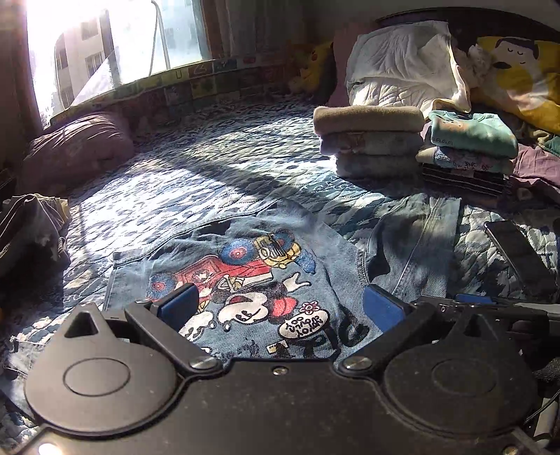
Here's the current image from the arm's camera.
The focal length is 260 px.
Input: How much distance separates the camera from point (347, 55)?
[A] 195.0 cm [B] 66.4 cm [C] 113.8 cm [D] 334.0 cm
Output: C
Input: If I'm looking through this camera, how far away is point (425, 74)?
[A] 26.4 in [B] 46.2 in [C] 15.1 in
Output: A
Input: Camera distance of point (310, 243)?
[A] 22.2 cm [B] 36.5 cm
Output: B
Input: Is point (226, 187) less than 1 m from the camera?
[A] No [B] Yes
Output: B
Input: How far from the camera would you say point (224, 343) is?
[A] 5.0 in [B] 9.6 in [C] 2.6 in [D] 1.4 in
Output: B
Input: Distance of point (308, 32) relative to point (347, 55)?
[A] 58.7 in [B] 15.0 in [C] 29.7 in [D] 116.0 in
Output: C
